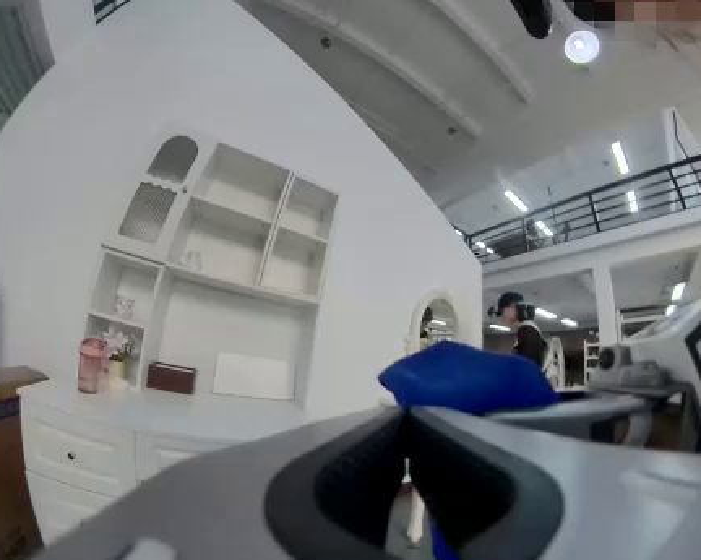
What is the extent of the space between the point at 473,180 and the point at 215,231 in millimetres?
5541

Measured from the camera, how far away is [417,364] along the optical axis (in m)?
0.136

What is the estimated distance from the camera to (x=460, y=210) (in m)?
5.601

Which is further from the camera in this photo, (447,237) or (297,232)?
(447,237)

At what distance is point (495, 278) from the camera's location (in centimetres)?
396.7

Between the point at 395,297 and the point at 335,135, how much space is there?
1.317 m

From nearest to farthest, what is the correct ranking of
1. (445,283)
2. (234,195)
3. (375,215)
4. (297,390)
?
(297,390) < (234,195) < (375,215) < (445,283)

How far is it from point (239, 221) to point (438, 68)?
17.013 feet

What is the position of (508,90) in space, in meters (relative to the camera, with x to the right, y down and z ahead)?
(2.970, -3.909, 3.513)

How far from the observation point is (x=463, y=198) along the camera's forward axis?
5300 mm

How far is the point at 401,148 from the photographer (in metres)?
5.127

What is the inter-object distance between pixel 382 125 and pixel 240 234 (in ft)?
16.368

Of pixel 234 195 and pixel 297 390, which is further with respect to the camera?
pixel 234 195

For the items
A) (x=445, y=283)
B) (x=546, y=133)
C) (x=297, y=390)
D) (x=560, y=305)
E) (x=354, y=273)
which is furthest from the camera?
(x=560, y=305)

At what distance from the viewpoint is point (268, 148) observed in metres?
1.472

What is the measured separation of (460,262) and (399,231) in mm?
752

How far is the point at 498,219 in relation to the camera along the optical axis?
17.305 feet

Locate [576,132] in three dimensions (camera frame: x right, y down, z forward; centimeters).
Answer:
(441.7, -313.2, 319.6)

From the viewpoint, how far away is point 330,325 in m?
1.448

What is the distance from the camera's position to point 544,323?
4727 millimetres

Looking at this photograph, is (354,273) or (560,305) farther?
(560,305)

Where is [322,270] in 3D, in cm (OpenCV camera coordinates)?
(-14.5, -4.9, 125.3)

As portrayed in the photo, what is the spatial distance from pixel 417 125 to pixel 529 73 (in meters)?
2.591
